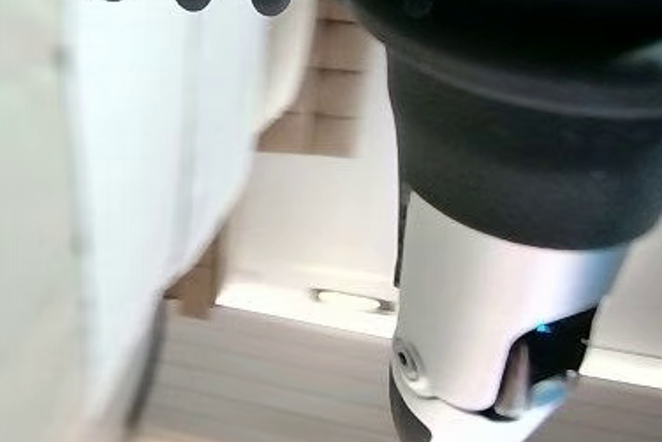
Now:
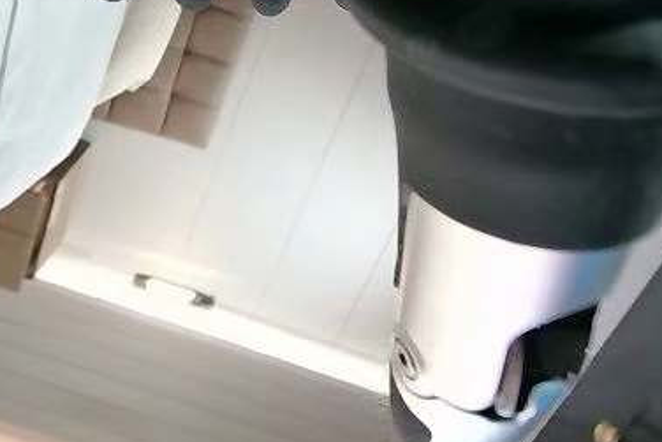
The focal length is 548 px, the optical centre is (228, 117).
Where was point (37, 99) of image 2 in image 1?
[213, 151]
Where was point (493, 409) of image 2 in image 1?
on the gripper
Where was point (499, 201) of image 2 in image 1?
on the gripper
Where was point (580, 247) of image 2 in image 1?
on the gripper
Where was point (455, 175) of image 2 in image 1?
on the gripper
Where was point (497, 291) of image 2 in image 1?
on the gripper
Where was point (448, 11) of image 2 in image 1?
on the gripper
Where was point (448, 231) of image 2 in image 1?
on the gripper
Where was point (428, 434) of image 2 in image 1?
on the gripper
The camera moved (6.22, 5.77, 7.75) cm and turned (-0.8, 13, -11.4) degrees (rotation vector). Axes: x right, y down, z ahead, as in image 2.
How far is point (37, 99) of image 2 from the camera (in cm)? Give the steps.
In image 1: (213, 151)
Lens distortion: small
With the camera's turn undone = (213, 151) rotated by (0.8, -13, 11.4) degrees = (80, 128)
Parallax in x = 80 - 37 = 43 px
Pixels from centre = 80 - 228 = -148 px
Depth = (focal length × move right - pixels from centre × move ahead) / parallax = (548 × 6.22 - (-148) × 7.75) / 43 = (3408.56 - (-1147)) / 43 = 4555.56 / 43 = 105.9 cm
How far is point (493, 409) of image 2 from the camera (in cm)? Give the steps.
In image 1: it moves with the camera, so can't triangulate
Estimated depth ≈ 8.0 cm
